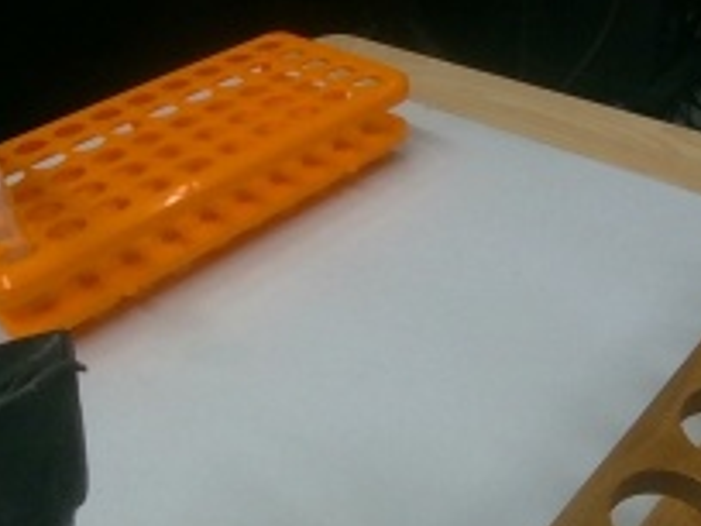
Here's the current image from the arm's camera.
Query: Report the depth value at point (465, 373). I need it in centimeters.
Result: 29.7 centimeters or so.
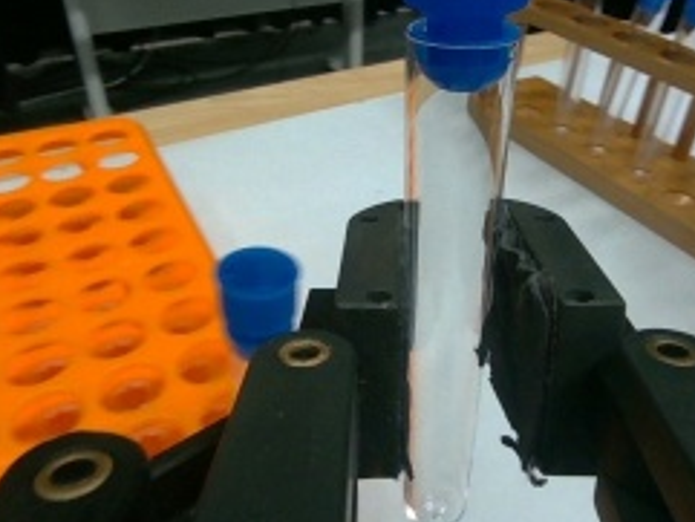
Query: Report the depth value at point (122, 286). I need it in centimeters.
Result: 22.4 centimeters or so.
